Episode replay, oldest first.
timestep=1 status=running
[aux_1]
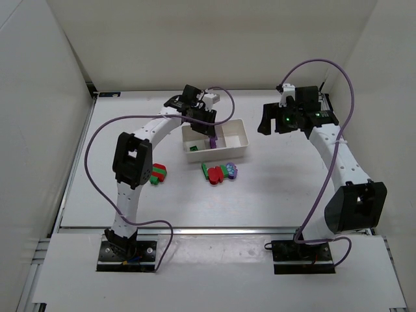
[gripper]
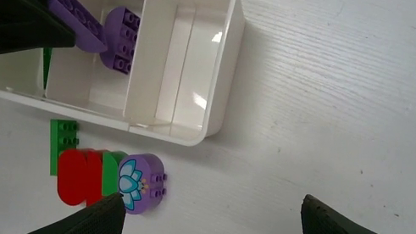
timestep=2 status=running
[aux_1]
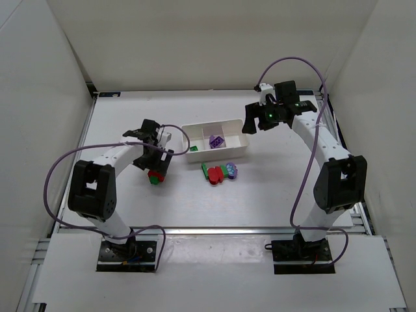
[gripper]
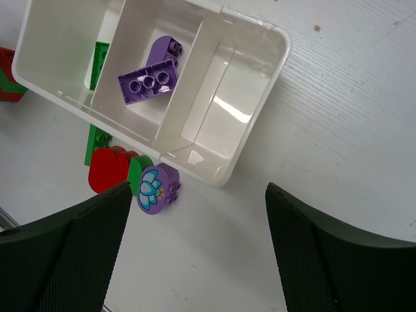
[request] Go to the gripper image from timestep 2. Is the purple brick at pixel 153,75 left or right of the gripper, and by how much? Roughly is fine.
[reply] Close to 5 centimeters left.
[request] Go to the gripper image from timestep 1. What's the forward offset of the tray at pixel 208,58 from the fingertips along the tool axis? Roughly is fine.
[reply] Estimated 22 centimeters.
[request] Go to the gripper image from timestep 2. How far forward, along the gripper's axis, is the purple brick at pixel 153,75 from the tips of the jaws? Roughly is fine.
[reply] 16 centimeters from the fingertips.
